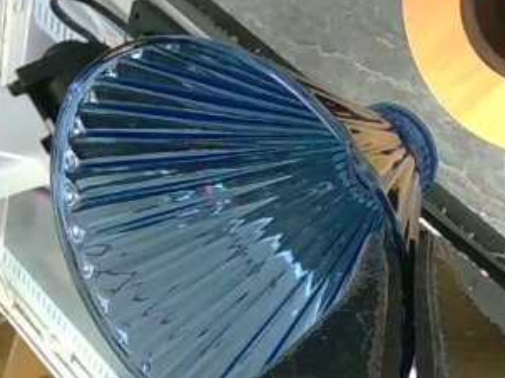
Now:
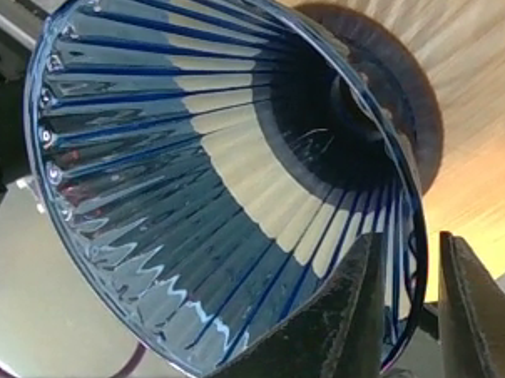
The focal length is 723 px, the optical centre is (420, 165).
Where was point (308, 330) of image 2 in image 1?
on the gripper
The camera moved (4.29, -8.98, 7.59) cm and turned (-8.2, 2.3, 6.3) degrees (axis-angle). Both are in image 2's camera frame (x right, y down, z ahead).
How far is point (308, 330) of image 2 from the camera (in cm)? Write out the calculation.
In image 1: it moves with the camera, so can't triangulate
Depth by eye ≈ 9.5 cm
